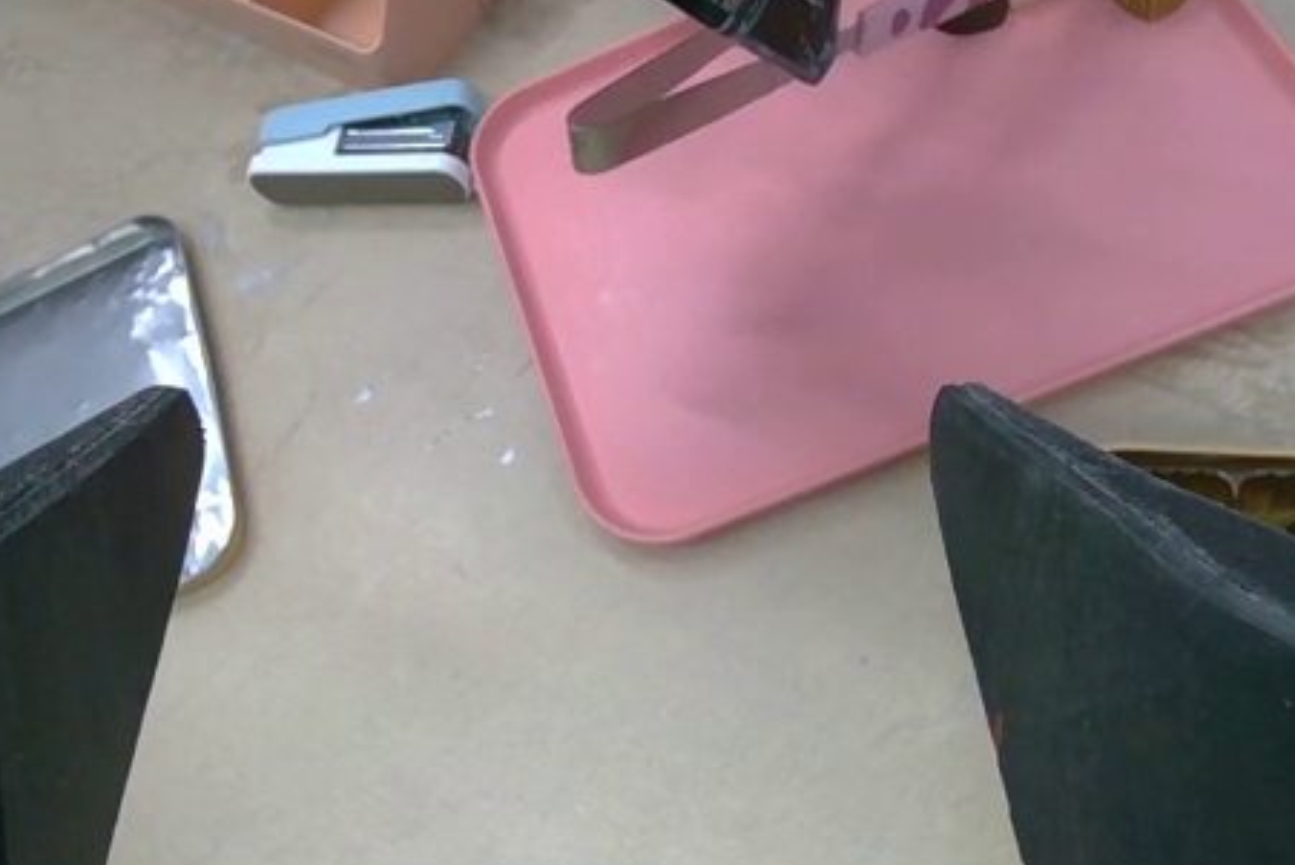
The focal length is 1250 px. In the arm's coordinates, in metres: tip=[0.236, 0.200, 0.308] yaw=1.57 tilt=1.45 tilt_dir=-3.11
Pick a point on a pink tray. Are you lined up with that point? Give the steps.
Pink tray: at (1063, 188)
Where the gripper would land if lowered straight down: (833, 807)
Offset right in the picture ≈ 0.111 m
Offset up in the picture ≈ 0.212 m
Picture right, in the arm's axes = (cos(yaw), sin(yaw)) = (cos(1.57), sin(1.57)) = (0.001, 1.000)
Picture up, in the arm's axes = (-sin(yaw), cos(yaw)) = (-1.000, 0.001)
Move = offset right * picture right + offset up * picture up = 0.111 * (0.001, 1.000) + 0.212 * (-1.000, 0.001) = (-0.212, 0.111) m
Goal = tip + move = (0.236, 0.200) + (-0.212, 0.111) = (0.024, 0.311) m
Distance to move = sqrt((-0.212)^2 + 0.111^2) = 0.239 m
Lined up (within 0.02 m)? 0.239 >= 0.02, so no
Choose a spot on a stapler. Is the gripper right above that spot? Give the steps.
Stapler: at (360, 147)
Where the gripper would land if lowered straight down: (833, 807)
Offset right in the picture ≈ -0.170 m
Offset up in the picture ≈ 0.270 m
Picture right, in the arm's axes = (cos(yaw), sin(yaw)) = (cos(1.57), sin(1.57)) = (0.001, 1.000)
Picture up, in the arm's axes = (-sin(yaw), cos(yaw)) = (-1.000, 0.001)
Move = offset right * picture right + offset up * picture up = -0.170 * (0.001, 1.000) + 0.270 * (-1.000, 0.001) = (-0.270, -0.170) m
Goal = tip + move = (0.236, 0.200) + (-0.270, -0.170) = (-0.034, 0.030) m
Distance to move = sqrt((-0.270)^2 + (-0.170)^2) = 0.319 m
Lined up (within 0.02 m)? 0.319 >= 0.02, so no
